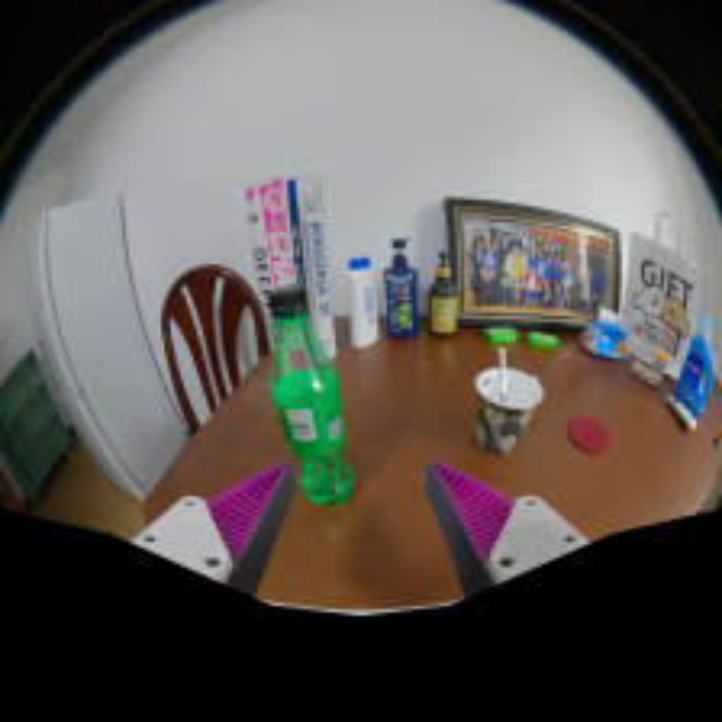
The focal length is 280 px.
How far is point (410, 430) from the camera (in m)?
0.414
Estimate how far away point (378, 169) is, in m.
0.648
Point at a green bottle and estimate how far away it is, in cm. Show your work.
Location: (304, 381)
Endpoints: (276, 401), (336, 391)
Size in pixels = √((336 − 276)² + (401 − 391)²) = 61 px
Physical size ≈ 5.2 cm
Distance = focal length × physical size ÷ size in pixels = 280 × 5.2 ÷ 61 = 23.9 cm
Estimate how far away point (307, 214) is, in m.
0.471
